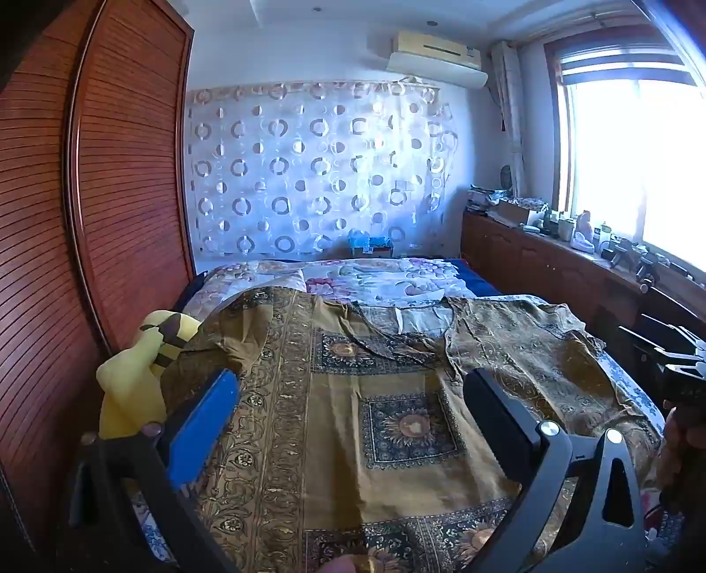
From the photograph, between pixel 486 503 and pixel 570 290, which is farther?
pixel 570 290

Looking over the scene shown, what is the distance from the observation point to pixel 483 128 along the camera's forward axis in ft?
6.186

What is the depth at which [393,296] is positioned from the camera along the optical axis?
1.161 m

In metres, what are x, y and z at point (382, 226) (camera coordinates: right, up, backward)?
(0.256, 0.530, -2.150)

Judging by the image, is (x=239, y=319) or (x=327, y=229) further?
(x=327, y=229)

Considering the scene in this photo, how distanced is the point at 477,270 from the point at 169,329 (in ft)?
7.119

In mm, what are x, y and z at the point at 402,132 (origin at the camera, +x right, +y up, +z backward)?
(409, 1256, -1848)

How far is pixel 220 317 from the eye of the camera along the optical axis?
0.381 meters

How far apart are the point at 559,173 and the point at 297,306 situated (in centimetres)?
208.0

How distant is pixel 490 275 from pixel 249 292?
194.4 centimetres

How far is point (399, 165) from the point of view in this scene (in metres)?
1.957

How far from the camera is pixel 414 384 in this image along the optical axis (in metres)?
0.308

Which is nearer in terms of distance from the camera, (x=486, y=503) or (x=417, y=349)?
(x=486, y=503)

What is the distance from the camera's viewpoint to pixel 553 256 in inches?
48.75

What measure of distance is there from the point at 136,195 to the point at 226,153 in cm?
129.5

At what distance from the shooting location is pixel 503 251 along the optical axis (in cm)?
171.7

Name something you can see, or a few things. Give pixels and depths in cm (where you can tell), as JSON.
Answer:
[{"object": "yellow plush toy", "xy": [137, 375], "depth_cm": 34.6}, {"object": "olive-gold patterned blouse", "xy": [388, 423], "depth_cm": 25.5}, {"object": "wooden wardrobe", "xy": [110, 199]}]

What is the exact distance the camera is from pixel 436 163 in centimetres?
195.8
